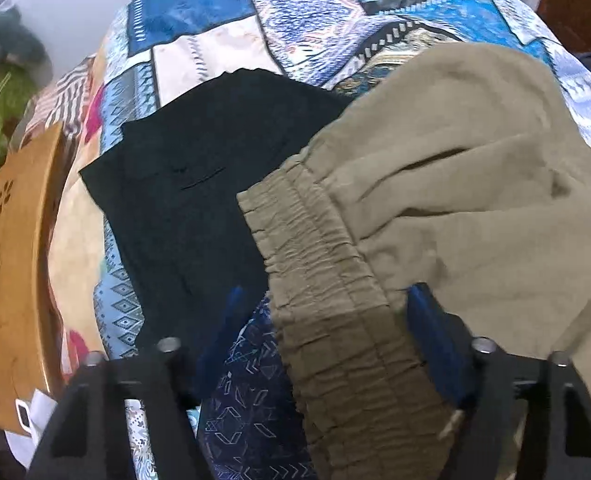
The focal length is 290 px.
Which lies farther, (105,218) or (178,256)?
(105,218)

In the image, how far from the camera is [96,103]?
0.301 metres

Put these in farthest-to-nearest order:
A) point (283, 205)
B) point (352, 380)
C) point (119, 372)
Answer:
point (283, 205)
point (352, 380)
point (119, 372)

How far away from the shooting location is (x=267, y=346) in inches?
5.96

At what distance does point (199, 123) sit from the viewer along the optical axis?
0.898 feet

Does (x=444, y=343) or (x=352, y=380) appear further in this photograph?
(x=352, y=380)

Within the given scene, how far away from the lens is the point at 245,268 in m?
0.204

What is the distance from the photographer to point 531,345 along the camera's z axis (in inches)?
3.14

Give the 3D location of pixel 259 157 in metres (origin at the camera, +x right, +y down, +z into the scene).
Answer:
(-0.032, -0.071, 0.244)

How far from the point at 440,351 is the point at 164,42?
0.457m

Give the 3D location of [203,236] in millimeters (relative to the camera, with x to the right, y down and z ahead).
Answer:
(-73, -2, 221)

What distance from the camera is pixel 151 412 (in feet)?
0.177

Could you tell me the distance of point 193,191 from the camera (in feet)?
0.796

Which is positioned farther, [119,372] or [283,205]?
[283,205]

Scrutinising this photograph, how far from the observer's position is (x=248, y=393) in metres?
0.147

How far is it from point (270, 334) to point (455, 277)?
0.099 m

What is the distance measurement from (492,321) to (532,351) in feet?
0.079

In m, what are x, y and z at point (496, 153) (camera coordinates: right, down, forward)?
(0.107, -0.045, 0.121)

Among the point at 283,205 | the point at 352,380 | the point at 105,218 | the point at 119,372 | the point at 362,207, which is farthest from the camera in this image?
the point at 105,218

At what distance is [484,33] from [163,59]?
0.474 metres

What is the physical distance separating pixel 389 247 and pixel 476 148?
0.076m

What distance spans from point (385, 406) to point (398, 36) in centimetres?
31.3

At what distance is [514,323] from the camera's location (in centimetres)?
8.7
